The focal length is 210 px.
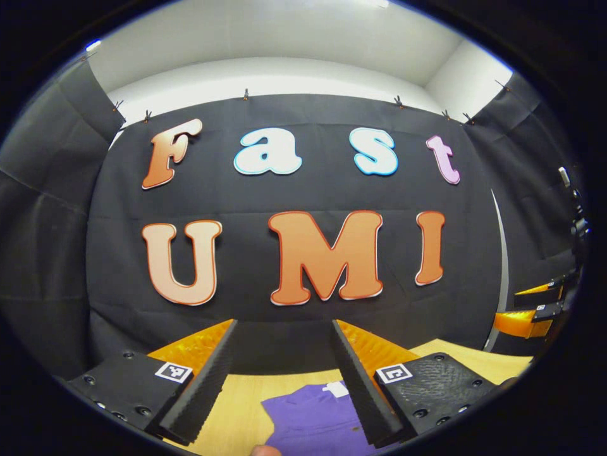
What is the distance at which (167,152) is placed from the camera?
59.4 centimetres

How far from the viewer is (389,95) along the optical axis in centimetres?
77.4

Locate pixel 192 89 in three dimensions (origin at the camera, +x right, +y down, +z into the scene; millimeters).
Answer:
(-494, -749, 624)

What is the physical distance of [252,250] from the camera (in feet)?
2.007

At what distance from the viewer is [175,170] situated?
591 mm

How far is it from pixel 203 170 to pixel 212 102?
14.66 inches

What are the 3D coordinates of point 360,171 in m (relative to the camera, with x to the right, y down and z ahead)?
(0.205, -0.223, 0.671)

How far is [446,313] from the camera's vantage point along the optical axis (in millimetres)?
687

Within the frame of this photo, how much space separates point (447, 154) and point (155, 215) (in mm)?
1294

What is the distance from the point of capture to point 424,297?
2.196 feet

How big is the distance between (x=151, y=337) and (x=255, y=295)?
531 millimetres

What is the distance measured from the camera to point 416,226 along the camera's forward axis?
681 millimetres

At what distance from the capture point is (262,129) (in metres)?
0.632

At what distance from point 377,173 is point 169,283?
34.00 inches

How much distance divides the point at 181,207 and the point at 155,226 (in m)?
0.132

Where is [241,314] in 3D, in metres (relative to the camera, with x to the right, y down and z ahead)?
(-0.199, 0.325, 0.590)

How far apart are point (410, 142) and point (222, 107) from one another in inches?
31.61

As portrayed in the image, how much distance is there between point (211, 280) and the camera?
0.591 m
